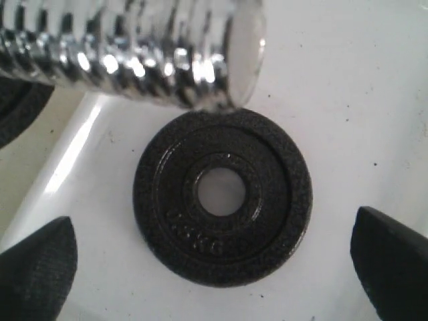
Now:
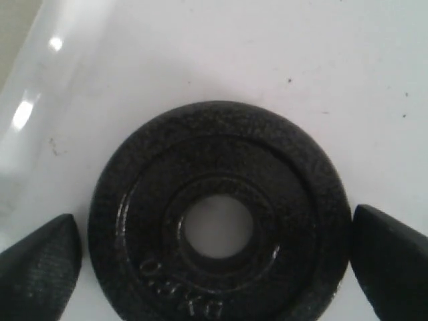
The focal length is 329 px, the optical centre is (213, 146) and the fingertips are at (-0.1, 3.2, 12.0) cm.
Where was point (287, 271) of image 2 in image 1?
[268, 221]
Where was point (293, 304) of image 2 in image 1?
[272, 244]
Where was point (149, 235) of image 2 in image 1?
[174, 192]
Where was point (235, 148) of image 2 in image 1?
[233, 135]
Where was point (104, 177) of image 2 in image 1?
[146, 151]
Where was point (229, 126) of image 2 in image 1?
[228, 119]
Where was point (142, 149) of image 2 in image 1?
[171, 133]
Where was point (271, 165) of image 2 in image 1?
[256, 147]
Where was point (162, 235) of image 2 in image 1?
[183, 191]
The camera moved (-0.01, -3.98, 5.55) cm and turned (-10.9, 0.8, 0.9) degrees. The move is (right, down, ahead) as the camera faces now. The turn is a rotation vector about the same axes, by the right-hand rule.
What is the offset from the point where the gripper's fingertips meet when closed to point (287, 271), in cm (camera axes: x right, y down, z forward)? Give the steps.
Same point in image 1: (268, 221)
Lens distortion: small
Corrected for the turn = (268, 221) rotated by (10.9, -0.8, -0.9) degrees = (263, 156)
Disparity in y = 156 - 271 = -115 px
Pixels from centre = 156 - 146 = 10 px
Depth = (focal length * move down - pixels from centre * move ahead) / disparity = (329 * (-3.98) - 10 * 5.55) / (-115) = (-1309.42 - 55.5) / (-115) = -1364.92 / (-115) = 11.9 cm
Right of the camera = (x - centre x) * depth / focal length = (287 - 213) * 11.9 / 329 = 2.7 cm
Down from the camera = (y - centre y) * depth / focal length = (271 - 146) * 11.9 / 329 = 4.5 cm
Offset = (right, down, depth) - fingertips = (2.7, 4.5, 11.9) - (-0.1, 3.2, 12.0) = (2.8, 1.3, -0.1) cm
Is that point where the fingertips would close? maybe
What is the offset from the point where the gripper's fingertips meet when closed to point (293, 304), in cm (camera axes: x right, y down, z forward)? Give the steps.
Same point in image 1: (272, 244)
Lens distortion: small
Corrected for the turn = (272, 244) rotated by (10.9, -0.8, -0.9) degrees = (266, 178)
Disparity in y = 178 - 304 = -126 px
Pixels from centre = 178 - 146 = 32 px
Depth = (focal length * move down - pixels from centre * move ahead) / disparity = (329 * (-3.98) - 32 * 5.55) / (-126) = (-1309.42 - 177.6) / (-126) = -1487.02 / (-126) = 11.8 cm
Right of the camera = (x - centre x) * depth / focal length = (293 - 213) * 11.8 / 329 = 2.9 cm
Down from the camera = (y - centre y) * depth / focal length = (304 - 146) * 11.8 / 329 = 5.7 cm
Offset = (right, down, depth) - fingertips = (2.9, 5.7, 11.8) - (-0.1, 3.2, 12.0) = (3.0, 2.5, -0.2) cm
Is that point where the fingertips would close? no
